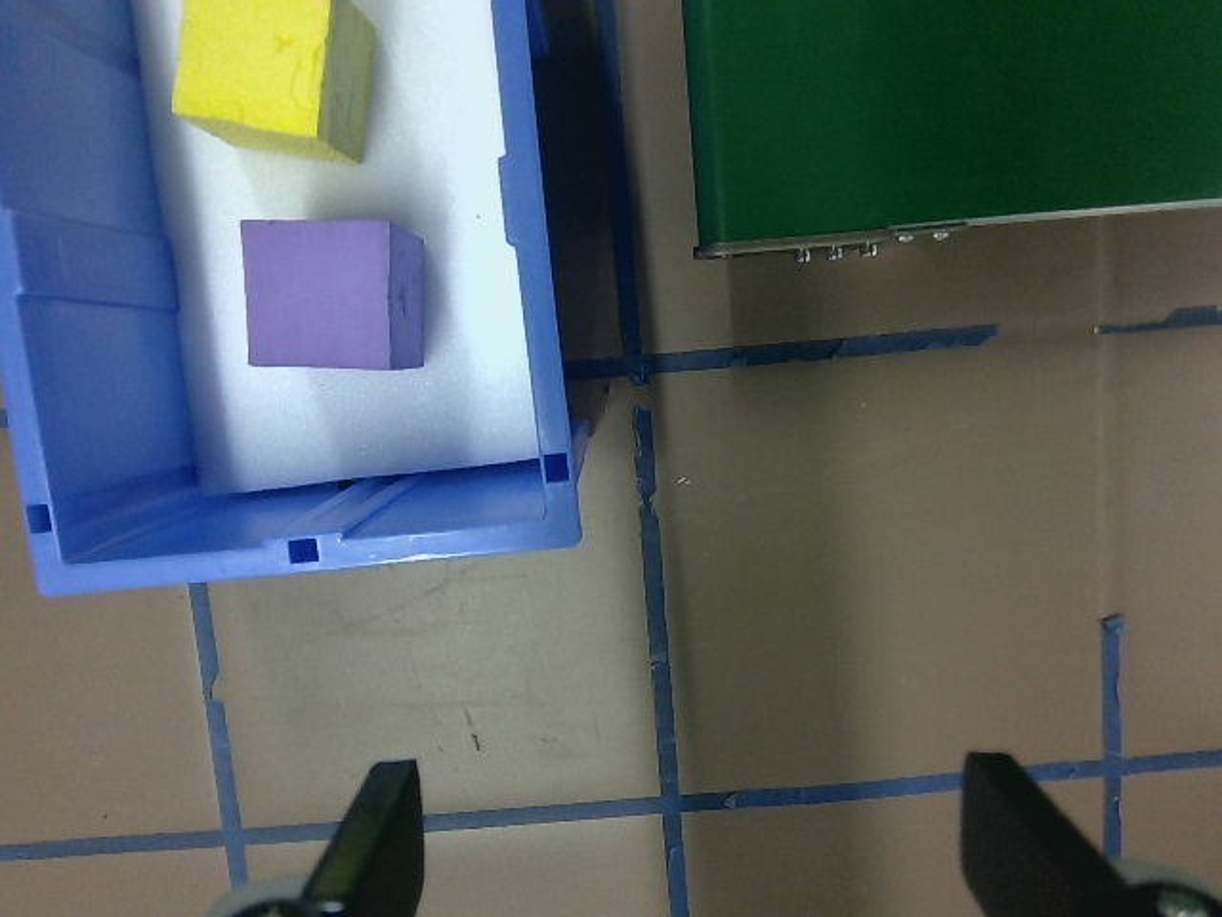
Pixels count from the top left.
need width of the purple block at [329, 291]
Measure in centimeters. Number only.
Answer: 7.9
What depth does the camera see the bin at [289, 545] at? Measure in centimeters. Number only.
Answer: 32.2
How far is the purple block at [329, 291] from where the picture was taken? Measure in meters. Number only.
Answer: 0.356
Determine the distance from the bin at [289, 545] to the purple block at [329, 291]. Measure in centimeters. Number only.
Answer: 10.5
